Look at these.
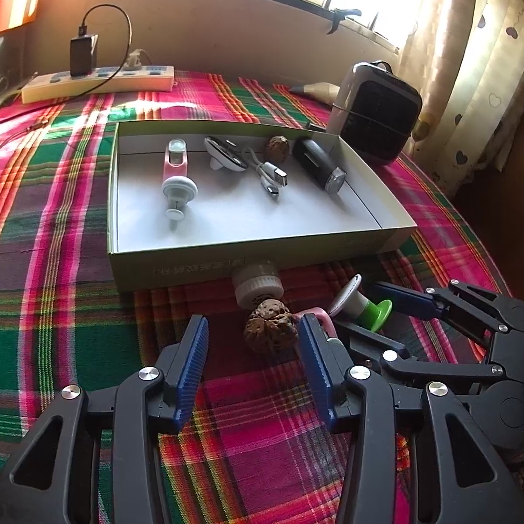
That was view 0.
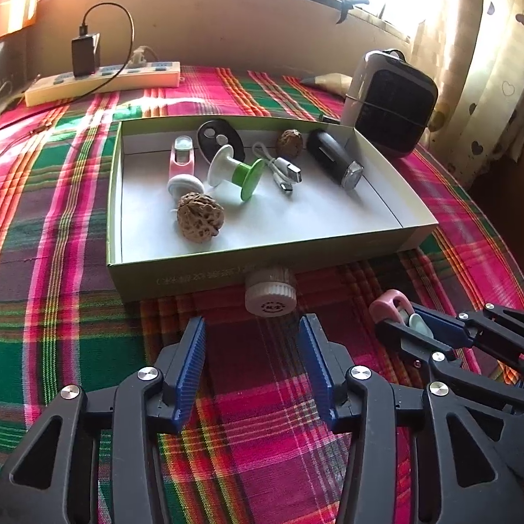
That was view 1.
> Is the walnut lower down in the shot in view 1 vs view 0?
no
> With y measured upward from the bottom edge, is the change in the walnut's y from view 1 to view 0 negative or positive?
negative
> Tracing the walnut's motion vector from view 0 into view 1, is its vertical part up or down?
up
